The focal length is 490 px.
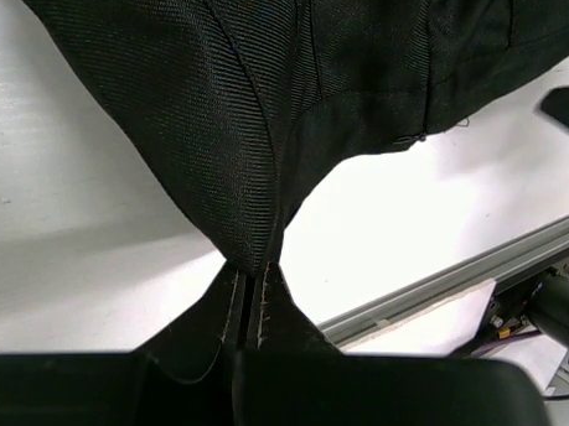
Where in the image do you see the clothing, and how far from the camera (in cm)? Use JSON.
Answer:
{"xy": [320, 40], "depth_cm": 20.2}

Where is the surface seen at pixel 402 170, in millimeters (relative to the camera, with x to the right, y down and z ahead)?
(71, -26, 297)

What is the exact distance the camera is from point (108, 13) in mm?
143

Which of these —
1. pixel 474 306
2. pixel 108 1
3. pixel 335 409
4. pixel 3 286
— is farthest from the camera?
pixel 474 306

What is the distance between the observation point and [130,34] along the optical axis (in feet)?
0.480

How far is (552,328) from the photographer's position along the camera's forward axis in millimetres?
494

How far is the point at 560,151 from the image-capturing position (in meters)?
0.418

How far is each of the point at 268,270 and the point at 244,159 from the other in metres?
0.039

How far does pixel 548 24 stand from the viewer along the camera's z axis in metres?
0.265

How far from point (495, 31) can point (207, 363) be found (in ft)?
0.806

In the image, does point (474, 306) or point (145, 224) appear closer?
point (145, 224)

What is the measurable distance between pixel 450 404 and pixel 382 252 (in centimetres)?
30.3

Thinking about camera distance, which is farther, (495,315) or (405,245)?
(495,315)

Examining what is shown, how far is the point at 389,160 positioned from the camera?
0.285m

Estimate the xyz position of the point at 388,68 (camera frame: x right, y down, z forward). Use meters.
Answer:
(0.048, -0.067, 0.228)

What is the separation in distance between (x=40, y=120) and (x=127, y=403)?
153 mm

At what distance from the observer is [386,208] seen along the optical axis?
307 mm

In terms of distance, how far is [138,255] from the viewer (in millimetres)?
213
